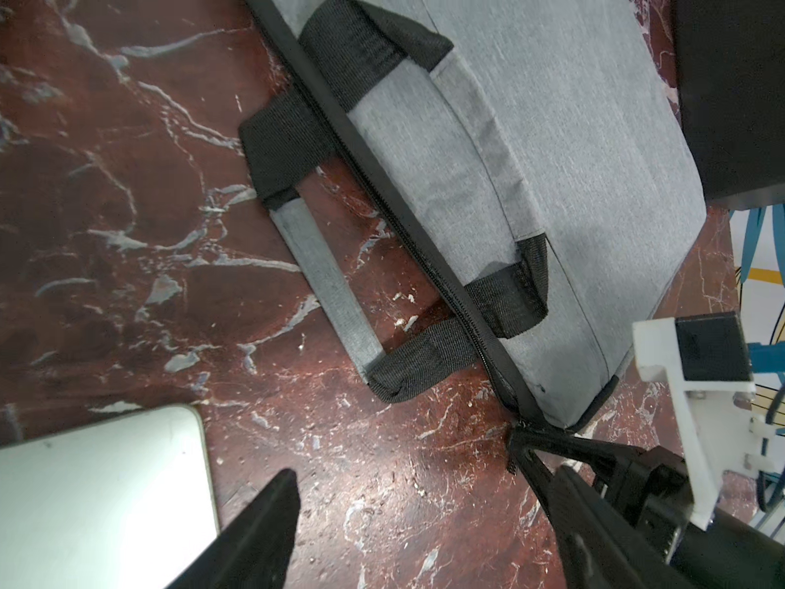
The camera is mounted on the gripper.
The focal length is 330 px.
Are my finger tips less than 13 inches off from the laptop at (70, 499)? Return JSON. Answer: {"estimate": true}
